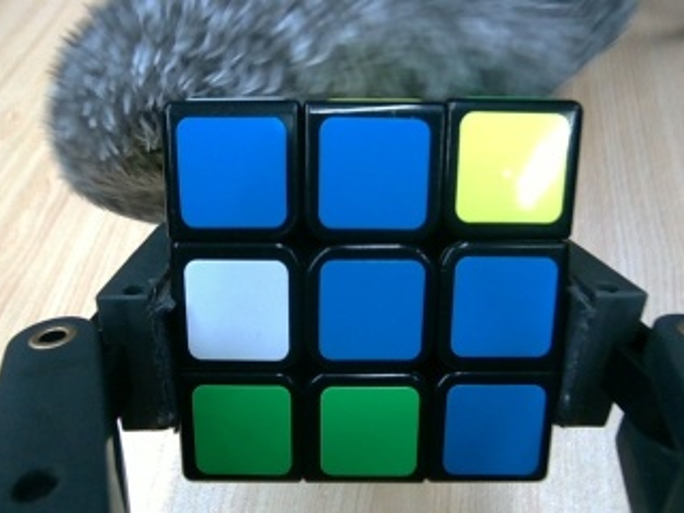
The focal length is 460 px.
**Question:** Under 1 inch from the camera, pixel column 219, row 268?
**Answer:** No

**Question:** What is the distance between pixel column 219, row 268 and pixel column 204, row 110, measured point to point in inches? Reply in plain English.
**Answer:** The distance of pixel column 219, row 268 from pixel column 204, row 110 is about 1.0 inches.

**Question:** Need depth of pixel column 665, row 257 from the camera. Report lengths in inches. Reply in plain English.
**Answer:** Measured from the camera, pixel column 665, row 257 is 7.5 inches away.

